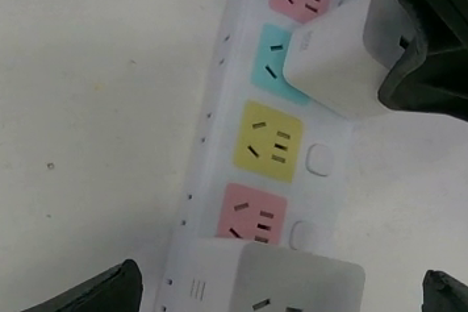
Operator: To put the plug dead centre, is aiming the camera a bit more to the right the correct fix?
Robot: yes
Operator: Which side of the photo is the plug not on, right or left?
Robot: left
Operator: After a quarter turn clockwise of the image, which of the plug or the strip lies closer to the right edge?
Robot: the plug
